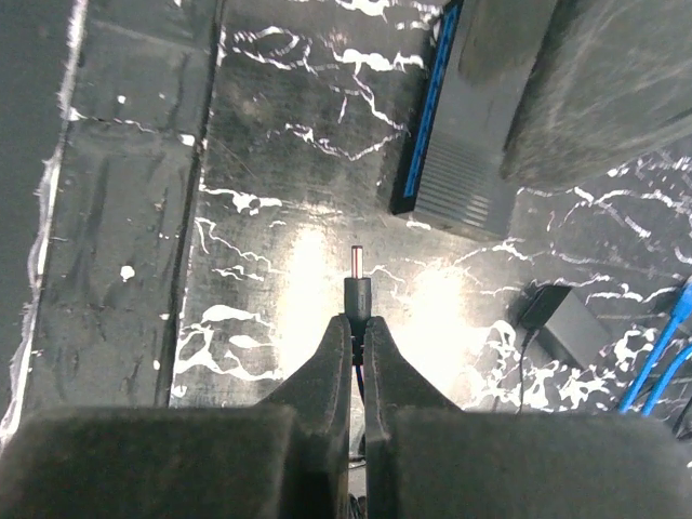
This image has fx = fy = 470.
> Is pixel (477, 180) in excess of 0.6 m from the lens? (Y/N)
N.
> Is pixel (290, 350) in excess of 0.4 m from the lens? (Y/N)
N.
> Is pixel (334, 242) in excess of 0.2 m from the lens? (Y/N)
Y.
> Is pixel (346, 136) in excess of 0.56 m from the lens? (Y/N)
N.
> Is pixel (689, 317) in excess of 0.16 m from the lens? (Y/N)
Y.
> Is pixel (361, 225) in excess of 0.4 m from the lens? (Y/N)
N.
